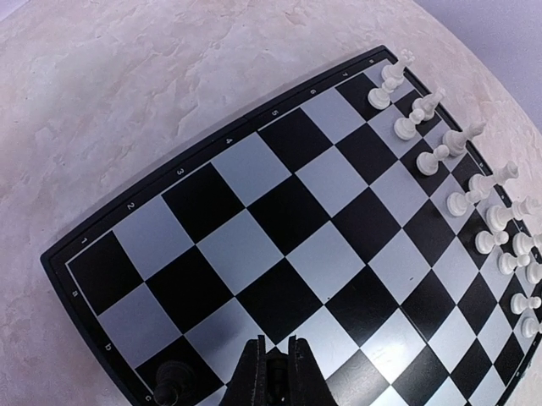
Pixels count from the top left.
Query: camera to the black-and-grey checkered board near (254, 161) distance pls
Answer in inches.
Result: It's roughly 6.3 inches from the lens.
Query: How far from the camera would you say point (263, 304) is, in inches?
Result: Around 5.5 inches.
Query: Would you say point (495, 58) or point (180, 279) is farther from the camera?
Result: The more distant is point (495, 58).
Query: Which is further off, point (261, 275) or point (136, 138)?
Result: Point (136, 138) is the more distant one.
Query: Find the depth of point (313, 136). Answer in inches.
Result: I'd say 6.7 inches.
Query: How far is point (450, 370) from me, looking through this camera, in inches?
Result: Point (450, 370) sits about 5.6 inches away.
